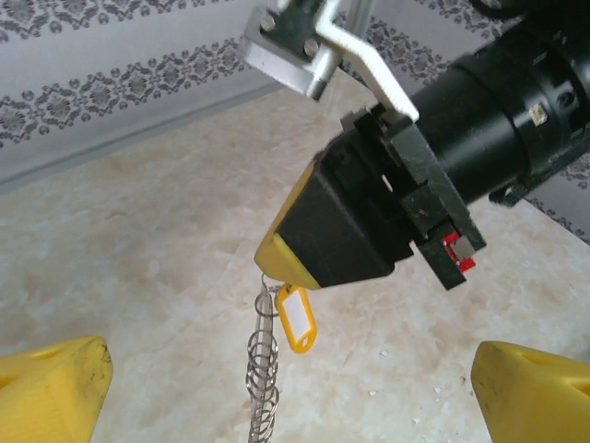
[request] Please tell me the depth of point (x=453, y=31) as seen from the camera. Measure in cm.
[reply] approx. 69.5 cm
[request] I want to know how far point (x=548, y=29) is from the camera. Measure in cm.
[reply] approx. 13.3 cm
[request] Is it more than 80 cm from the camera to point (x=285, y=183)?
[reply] no
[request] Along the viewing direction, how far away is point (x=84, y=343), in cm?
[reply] approx. 8.5 cm
